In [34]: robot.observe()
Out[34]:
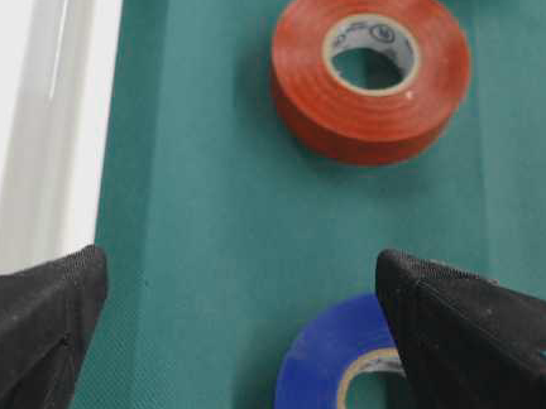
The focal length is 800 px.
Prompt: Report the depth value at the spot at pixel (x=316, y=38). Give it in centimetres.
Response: 30

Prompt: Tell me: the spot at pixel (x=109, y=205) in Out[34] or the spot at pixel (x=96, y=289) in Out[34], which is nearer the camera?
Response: spot at pixel (x=96, y=289) in Out[34]

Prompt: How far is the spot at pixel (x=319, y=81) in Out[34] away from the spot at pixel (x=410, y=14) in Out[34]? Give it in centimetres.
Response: 5

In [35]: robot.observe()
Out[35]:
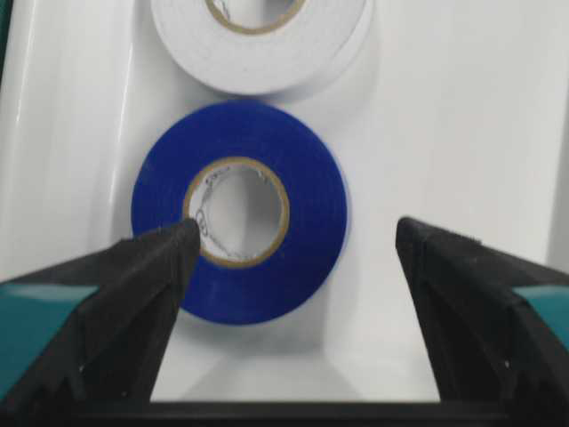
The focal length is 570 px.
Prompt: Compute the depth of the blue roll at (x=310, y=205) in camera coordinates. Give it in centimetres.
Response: 19

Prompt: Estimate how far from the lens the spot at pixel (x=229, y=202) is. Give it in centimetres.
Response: 21

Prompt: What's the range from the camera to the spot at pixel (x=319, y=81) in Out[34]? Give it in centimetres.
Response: 30

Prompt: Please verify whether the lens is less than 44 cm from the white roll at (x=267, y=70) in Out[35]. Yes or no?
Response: Yes

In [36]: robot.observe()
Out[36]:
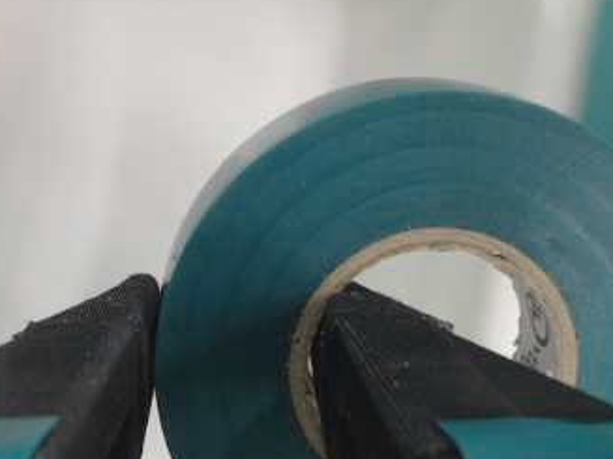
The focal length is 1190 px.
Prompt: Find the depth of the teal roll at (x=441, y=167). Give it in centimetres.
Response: 13

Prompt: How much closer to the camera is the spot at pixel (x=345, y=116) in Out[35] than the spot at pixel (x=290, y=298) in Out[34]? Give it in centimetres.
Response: 8

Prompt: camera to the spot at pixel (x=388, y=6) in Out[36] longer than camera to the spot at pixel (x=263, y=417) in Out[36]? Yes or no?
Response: Yes

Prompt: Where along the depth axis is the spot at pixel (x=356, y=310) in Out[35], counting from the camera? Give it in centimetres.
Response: 20

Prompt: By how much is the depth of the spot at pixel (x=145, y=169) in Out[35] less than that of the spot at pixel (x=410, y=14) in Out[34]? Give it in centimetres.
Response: 11

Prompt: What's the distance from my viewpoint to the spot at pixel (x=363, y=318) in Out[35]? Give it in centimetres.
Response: 20

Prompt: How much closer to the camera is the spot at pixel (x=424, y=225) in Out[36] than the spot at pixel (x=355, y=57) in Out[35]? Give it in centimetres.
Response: 7

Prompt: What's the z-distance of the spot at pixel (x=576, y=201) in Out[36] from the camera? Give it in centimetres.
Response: 14

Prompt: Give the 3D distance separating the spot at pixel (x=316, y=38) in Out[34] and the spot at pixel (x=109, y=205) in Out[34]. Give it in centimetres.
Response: 10

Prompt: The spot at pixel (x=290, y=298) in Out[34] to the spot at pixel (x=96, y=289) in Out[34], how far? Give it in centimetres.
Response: 13

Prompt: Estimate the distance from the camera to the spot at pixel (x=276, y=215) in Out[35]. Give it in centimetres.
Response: 20

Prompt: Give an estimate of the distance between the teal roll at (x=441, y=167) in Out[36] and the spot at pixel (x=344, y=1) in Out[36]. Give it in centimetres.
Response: 13

